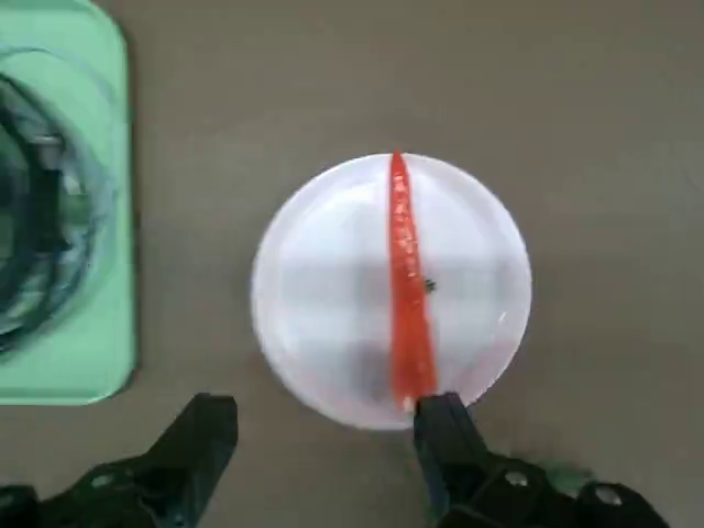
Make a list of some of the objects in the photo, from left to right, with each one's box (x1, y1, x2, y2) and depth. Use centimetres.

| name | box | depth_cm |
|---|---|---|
| green tray | [0, 0, 135, 405] | 27.4 |
| white plate | [251, 154, 531, 429] | 29.0 |
| red chili pepper | [389, 151, 437, 411] | 28.4 |

